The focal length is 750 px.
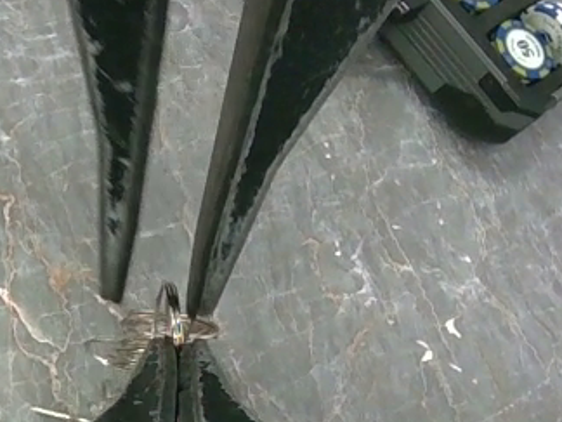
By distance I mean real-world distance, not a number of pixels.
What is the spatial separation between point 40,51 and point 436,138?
9.52 inches

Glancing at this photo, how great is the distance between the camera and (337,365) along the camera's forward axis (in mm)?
384

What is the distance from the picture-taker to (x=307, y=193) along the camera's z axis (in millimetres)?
424

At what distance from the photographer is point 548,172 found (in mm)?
507

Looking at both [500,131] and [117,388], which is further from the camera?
[500,131]

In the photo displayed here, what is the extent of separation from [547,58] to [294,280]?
20.8 cm

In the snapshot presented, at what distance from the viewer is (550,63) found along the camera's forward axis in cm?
47.1

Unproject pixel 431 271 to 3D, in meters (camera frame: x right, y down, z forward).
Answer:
(0.083, 0.035, 0.434)

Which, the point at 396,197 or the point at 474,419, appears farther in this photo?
the point at 396,197

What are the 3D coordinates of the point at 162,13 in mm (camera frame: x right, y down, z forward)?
(-18, -30, 114)

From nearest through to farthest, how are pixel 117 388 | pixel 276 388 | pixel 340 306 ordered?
pixel 117 388 → pixel 276 388 → pixel 340 306

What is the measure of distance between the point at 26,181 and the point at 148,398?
27.7 centimetres

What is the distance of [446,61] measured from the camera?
45.6 cm

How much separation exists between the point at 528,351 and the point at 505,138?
0.124m

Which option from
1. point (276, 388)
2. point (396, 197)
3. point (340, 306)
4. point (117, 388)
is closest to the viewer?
point (117, 388)

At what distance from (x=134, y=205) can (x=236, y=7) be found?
350mm

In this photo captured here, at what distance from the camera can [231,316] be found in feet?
1.218

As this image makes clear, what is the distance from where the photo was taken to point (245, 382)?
359 millimetres

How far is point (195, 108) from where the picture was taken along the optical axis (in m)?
0.419

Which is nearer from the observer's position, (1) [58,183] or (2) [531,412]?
(1) [58,183]

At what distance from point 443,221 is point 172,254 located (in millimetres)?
169

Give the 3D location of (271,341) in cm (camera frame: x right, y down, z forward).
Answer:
(-0.6, 6.5, 37.5)

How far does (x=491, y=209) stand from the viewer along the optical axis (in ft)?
1.552
